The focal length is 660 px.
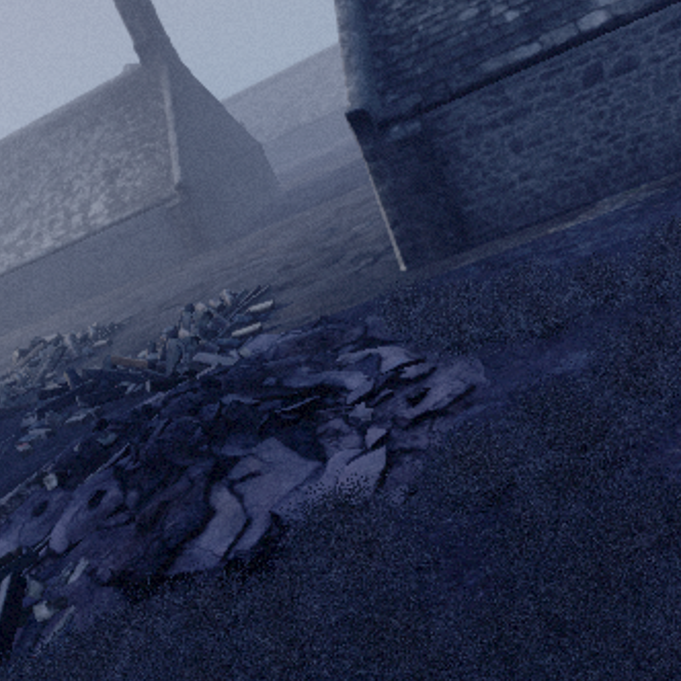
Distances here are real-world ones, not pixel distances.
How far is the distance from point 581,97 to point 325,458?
8.89 meters

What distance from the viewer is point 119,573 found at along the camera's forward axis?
6.62m

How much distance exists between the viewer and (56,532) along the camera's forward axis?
831cm

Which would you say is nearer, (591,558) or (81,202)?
(591,558)

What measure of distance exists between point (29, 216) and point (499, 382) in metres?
33.3

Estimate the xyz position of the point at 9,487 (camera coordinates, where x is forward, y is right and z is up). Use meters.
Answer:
(11.67, -5.99, -2.69)

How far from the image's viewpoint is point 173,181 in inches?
1241

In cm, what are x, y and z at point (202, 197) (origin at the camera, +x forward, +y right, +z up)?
(3234, -663, 665)

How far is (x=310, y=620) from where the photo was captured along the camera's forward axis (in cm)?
469

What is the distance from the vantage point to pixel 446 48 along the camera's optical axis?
1311 centimetres

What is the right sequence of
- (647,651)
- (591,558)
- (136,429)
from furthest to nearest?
1. (136,429)
2. (591,558)
3. (647,651)

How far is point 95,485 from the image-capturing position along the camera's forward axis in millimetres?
8547

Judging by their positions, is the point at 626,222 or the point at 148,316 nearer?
the point at 626,222

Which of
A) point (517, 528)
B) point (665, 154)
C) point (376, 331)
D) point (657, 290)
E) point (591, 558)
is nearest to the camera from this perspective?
point (591, 558)

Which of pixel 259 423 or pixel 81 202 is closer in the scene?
pixel 259 423

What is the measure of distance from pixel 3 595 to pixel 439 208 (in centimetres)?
1008

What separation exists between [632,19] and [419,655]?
460 inches

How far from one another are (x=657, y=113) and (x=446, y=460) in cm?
951

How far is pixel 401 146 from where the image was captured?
42.6 ft

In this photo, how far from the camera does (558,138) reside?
42.1 feet

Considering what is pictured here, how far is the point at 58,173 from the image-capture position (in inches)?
1386

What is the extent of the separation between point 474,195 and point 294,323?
4.45 metres

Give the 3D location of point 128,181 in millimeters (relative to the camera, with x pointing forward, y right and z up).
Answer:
(32787, -10274, 7515)
